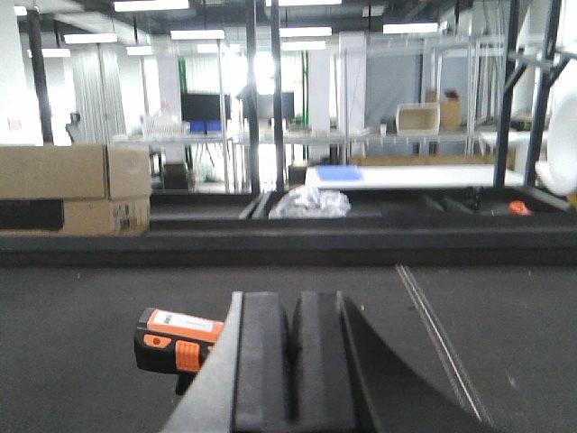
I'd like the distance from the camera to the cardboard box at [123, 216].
114.3 centimetres
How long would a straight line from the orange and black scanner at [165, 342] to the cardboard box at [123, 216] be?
80.4 centimetres
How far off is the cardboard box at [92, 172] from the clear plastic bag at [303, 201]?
88.7 centimetres
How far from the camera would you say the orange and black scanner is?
40.7 centimetres
